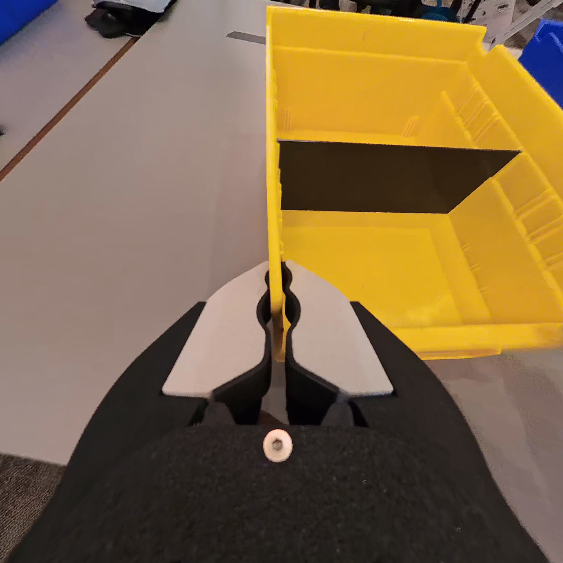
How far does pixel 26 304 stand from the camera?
18.6cm

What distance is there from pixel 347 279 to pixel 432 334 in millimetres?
85

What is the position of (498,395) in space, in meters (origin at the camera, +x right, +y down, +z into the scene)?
(0.169, 0.089, 0.184)

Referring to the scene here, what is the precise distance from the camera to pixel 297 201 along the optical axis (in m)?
0.229

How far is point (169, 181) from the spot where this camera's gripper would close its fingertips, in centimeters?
18.7

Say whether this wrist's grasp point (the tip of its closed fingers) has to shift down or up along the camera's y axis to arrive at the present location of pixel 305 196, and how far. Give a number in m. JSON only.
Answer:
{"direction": "up", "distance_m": 0.071}

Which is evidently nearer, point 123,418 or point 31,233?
point 123,418

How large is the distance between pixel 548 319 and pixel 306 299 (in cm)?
19.3

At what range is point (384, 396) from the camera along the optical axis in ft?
0.205

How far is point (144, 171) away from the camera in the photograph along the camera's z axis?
255 millimetres

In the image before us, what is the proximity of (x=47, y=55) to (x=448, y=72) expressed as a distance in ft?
1.793

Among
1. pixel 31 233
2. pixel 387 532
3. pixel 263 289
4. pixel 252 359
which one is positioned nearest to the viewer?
pixel 387 532

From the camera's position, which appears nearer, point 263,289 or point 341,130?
point 263,289

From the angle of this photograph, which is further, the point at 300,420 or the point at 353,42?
the point at 353,42

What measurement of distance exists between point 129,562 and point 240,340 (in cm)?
4.9

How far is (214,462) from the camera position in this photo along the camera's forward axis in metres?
0.046

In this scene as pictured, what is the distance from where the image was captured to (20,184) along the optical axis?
23.4cm

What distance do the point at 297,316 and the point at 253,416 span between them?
11.5 centimetres

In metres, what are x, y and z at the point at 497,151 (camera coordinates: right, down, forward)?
(0.169, -0.102, 0.185)

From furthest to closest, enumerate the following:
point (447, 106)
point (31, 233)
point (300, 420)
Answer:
point (447, 106) > point (31, 233) > point (300, 420)

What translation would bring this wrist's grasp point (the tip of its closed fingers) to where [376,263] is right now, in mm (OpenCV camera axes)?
(91, -7, 81)

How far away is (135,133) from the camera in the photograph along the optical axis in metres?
0.279

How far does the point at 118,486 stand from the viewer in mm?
43

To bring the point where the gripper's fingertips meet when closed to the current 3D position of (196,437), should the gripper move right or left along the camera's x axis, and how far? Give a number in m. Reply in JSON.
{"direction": "left", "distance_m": 0.017}

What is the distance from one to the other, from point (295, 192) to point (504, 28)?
99.31 inches

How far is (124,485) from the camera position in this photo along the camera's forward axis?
0.143ft

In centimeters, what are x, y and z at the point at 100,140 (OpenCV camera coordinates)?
(-20.6, -16.1, 26.9)
